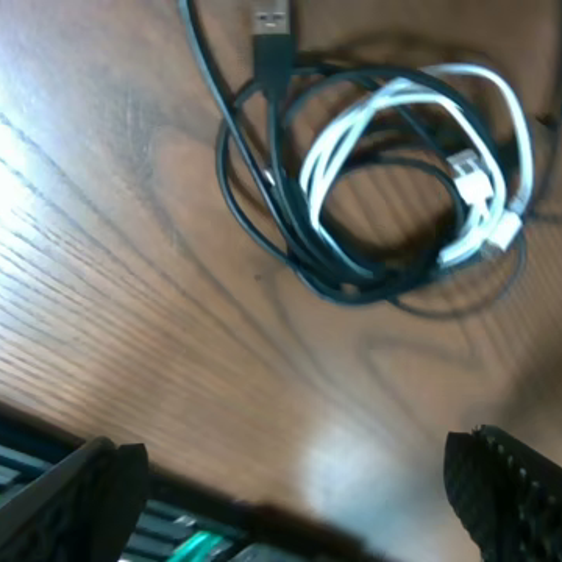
Looking down the gripper's axis, the fingertips are behind the black USB plug near (283, 56) by 5.9 inches.
For the TCP to aim directly at the black USB plug near (283, 56), the required in-plane correction is 0.1 inches to the left and 2.5 inches up.
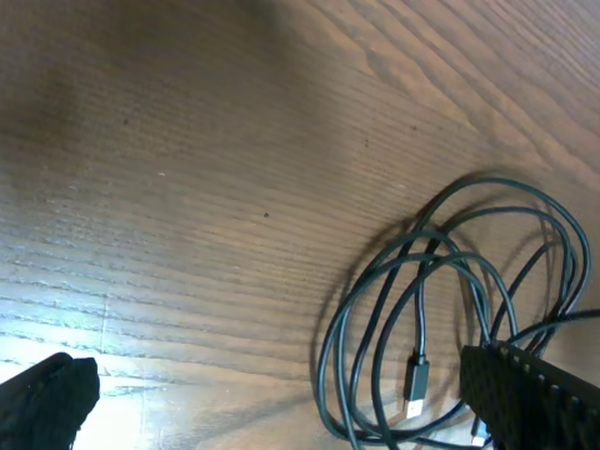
Looking down the gripper's axis, the fingertips are behind the plug near (418, 366) by 5.1 inches.
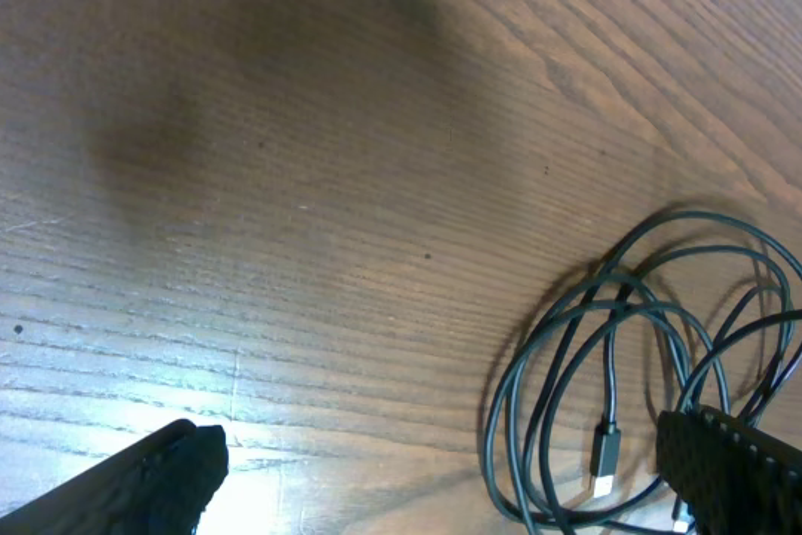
Looking down the gripper's axis, the fingertips are behind the plug near (606, 443) by 5.1 inches.
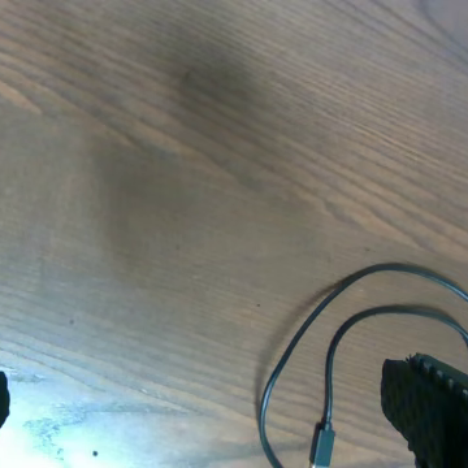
Looking down the gripper's axis, the fingertips are behind the plug near (325, 434) by 6.2 inches.
